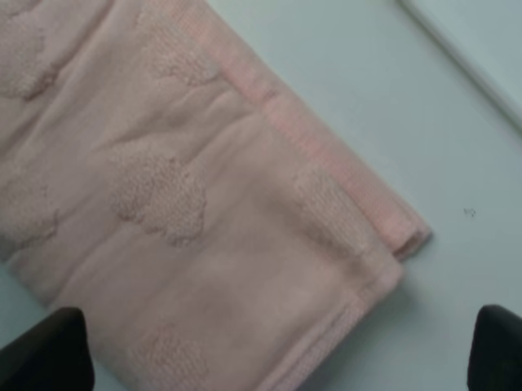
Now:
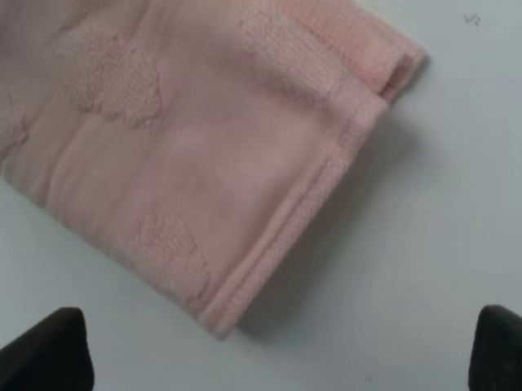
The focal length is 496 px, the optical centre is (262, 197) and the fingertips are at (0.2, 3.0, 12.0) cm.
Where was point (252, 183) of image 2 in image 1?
[274, 318]
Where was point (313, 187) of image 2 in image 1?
[330, 330]
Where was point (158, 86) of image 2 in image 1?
[203, 211]
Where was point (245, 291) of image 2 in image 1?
out of view
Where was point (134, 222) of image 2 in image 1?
[149, 338]
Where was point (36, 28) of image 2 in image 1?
[92, 132]
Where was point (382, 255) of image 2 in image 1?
out of view
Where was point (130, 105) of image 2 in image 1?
[173, 223]
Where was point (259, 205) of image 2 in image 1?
[278, 340]
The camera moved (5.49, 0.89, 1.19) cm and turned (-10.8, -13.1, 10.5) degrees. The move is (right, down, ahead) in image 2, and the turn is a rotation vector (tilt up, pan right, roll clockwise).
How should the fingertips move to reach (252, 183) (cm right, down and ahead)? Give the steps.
Same point in image 1: (274, 318)
Lens distortion: small
With the camera's turn undone = (274, 318) rotated by (10.8, 13.1, -10.5) degrees = (402, 210)
Parallax in x = 402 − 252 = 150 px
Pixels from centre = 402 − 262 = 140 px
Depth = (focal length × move right − pixels from centre × move ahead) ÷ parallax = (496 × 5.49 − 140 × 1.19) ÷ 150 = (2723.04 − 166.6) ÷ 150 = 2556.44 ÷ 150 = 17.0 cm
Right of the camera = (x − centre x) × depth ÷ focal length = (252 − 262) × 17.0 ÷ 496 = -0.3 cm
Down from the camera = (y − centre y) × depth ÷ focal length = (183 − 197) × 17.0 ÷ 496 = -0.5 cm
From the fingertips = (right, down, depth) − fingertips = (-0.3, -0.5, 17.0) − (0.2, 3.0, 12.0) = (-0.5, -3.5, 5.0) cm
Would closing now pinch that exact spot? no
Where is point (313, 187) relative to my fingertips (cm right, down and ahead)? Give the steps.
Same point in image 1: (330, 330)
Lens distortion: small
With the camera's turn undone = (330, 330) rotated by (10.8, 13.1, -10.5) degrees = (463, 213)
Parallax in x = 463 − 313 = 150 px
Pixels from centre = 463 − 262 = 201 px
Depth = (focal length × move right − pixels from centre × move ahead) ÷ parallax = (496 × 5.49 − 201 × 1.19) ÷ 150 = (2723.04 − 239.19) ÷ 150 = 2483.85 ÷ 150 = 16.6 cm
Right of the camera = (x − centre x) × depth ÷ focal length = (313 − 262) × 16.6 ÷ 496 = 1.7 cm
Down from the camera = (y − centre y) × depth ÷ focal length = (187 − 197) × 16.6 ÷ 496 = -0.3 cm
From the fingertips = (right, down, depth) − fingertips = (1.7, -0.3, 16.6) − (0.2, 3.0, 12.0) = (1.5, -3.3, 4.6) cm
Would closing now pinch that exact spot? no
